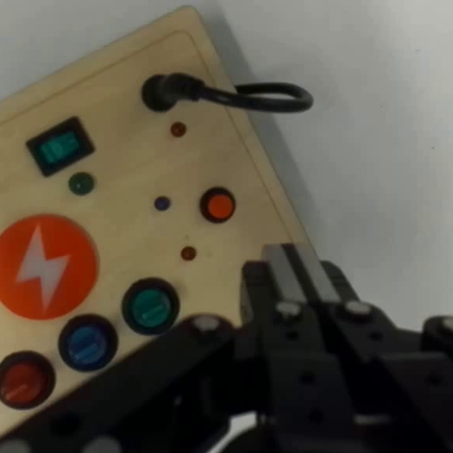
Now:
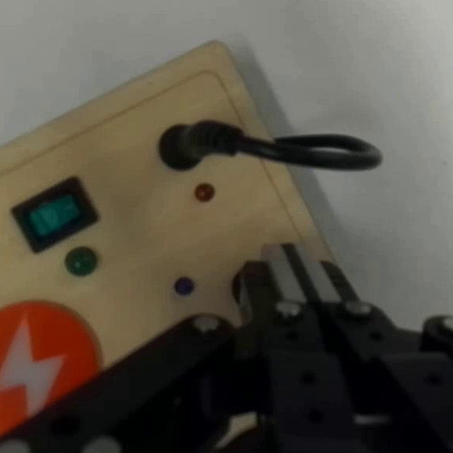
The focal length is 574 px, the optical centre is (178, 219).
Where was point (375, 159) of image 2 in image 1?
[308, 103]
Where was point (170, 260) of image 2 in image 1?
[151, 183]
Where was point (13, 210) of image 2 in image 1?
[27, 143]
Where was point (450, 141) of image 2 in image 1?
[387, 87]
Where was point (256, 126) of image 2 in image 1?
[219, 76]
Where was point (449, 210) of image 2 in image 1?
[384, 145]
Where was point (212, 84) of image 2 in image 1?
[184, 42]
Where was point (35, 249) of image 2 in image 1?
[45, 174]
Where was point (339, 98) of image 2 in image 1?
[294, 51]
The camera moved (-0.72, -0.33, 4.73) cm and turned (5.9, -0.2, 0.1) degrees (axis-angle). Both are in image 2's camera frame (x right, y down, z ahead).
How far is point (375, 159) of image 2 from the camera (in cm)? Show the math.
Match in image 1: (308, 103)
Lens distortion: small
Corrected for the turn = (308, 103) rotated by (-5.9, 0.2, -0.1) degrees = (308, 163)
Parallax in x = 308 - 375 = -67 px
Pixels from centre = 308 - 178 = 130 px
Depth = (focal length * move right - pixels from centre * move ahead) / parallax = (574 * (-0.72) - 130 * 4.73) / (-67) = (-413.28 - 614.9) / (-67) = -1028.18 / (-67) = 15.3 cm
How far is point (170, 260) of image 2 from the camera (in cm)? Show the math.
Match in image 1: (151, 183)
Lens distortion: small
Corrected for the turn = (151, 183) rotated by (-5.9, 0.2, -0.1) degrees = (153, 242)
Parallax in y = 242 - 260 = -18 px
Pixels from centre = 242 - 219 = 23 px
Depth = (focal length * move down - pixels from centre * move ahead) / parallax = (574 * (-0.33) - 23 * 4.73) / (-18) = (-189.42 - 108.79) / (-18) = -298.21 / (-18) = 16.6 cm
